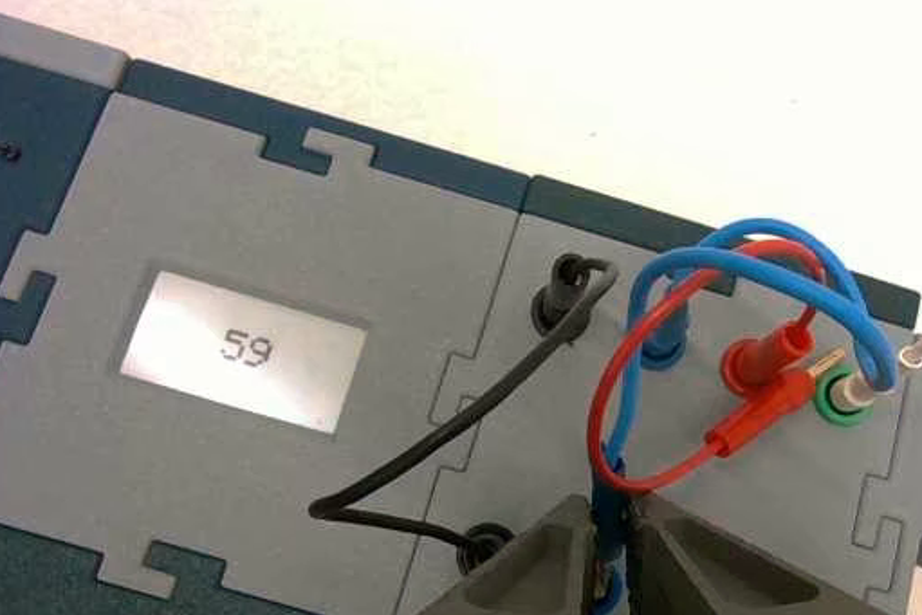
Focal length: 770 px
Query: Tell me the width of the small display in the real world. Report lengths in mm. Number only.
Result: 25
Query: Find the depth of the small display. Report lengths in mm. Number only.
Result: 173
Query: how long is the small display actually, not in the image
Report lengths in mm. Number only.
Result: 50
